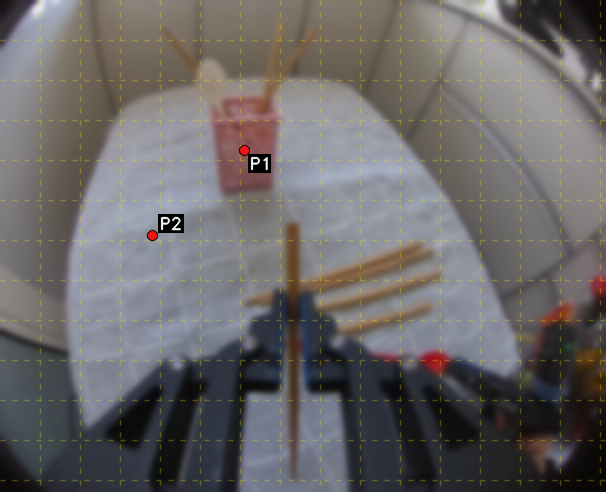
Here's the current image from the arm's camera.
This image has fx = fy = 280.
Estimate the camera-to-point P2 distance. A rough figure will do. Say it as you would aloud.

Twenty-three centimetres

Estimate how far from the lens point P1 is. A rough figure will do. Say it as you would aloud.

Twenty-three centimetres

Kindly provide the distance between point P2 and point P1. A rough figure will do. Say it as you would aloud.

Fourteen centimetres

